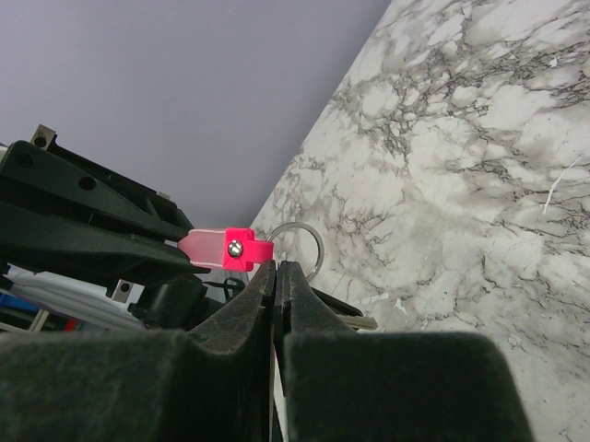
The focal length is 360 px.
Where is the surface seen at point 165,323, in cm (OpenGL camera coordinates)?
(-17.0, -13.1, -46.8)

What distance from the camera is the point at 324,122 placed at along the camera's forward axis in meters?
0.673

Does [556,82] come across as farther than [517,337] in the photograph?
Yes

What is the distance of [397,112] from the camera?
1.472ft

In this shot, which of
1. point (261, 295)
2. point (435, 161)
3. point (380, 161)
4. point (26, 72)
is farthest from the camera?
point (26, 72)

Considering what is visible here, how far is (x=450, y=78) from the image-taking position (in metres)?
0.385

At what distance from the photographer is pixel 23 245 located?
0.186 metres

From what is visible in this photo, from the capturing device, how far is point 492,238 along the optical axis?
0.820 ft

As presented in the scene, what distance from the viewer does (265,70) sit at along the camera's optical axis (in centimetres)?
70.1

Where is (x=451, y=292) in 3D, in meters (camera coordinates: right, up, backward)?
(0.111, -0.050, -0.259)

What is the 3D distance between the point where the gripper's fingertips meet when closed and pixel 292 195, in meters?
0.485

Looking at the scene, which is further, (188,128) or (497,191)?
(188,128)

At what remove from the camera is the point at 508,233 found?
0.791ft

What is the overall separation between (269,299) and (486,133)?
0.279 meters

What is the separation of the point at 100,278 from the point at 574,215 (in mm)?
291

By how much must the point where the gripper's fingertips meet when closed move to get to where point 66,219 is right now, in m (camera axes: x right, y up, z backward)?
(-0.116, 0.020, -0.043)

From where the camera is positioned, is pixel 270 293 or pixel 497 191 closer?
pixel 270 293

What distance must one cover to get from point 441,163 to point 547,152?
3.81 inches

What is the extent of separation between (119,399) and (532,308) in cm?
23.3

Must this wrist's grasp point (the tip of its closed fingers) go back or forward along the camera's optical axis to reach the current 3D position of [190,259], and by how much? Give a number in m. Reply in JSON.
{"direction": "forward", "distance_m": 0.037}

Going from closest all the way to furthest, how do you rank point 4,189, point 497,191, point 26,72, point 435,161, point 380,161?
point 4,189 < point 497,191 < point 435,161 < point 380,161 < point 26,72

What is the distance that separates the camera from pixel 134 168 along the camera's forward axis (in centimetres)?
72.0

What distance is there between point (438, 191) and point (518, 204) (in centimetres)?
8.1

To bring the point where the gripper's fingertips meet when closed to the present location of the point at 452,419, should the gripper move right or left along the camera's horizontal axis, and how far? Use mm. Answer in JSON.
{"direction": "right", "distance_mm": 20}

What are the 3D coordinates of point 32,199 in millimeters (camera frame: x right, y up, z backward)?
(-141, 12, -191)

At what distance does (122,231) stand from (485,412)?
202 millimetres

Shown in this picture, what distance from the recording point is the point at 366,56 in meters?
0.641
